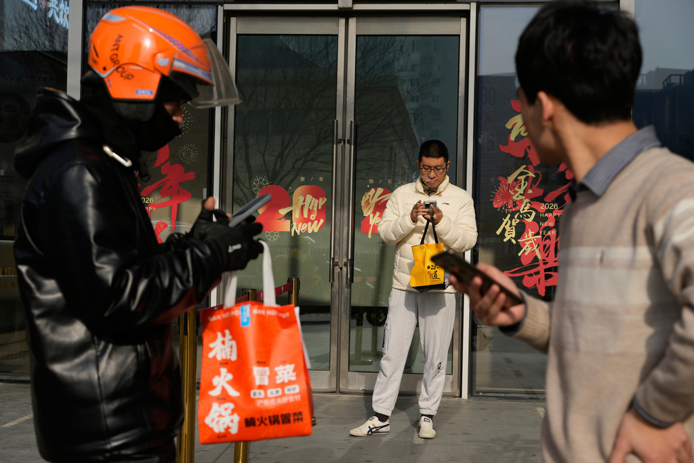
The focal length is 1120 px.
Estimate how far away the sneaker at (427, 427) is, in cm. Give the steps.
Edges: (426, 416), (426, 439)
Actual size across the line of sight ≈ 13.4 cm
Size in pixels = 439 - 416 = 23 px
Depth = focal length × actual size / size in pixels = 1120 × 13.4 / 23 = 652.5 cm
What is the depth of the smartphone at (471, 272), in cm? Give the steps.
Edges: (435, 255), (518, 304)
Actual size across the line of sight ≈ 17.1 cm
Size in pixels = √((518 - 435)² + (304 - 255)²) = 96 px
Depth = focal length × actual size / size in pixels = 1120 × 17.1 / 96 = 199.5 cm
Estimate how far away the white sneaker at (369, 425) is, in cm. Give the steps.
Edges: (349, 431), (390, 426)
Actual size across the line of sight ≈ 24.0 cm
Size in pixels = √((390 - 349)² + (431 - 426)²) = 41 px
Depth = focal length × actual size / size in pixels = 1120 × 24.0 / 41 = 655.6 cm
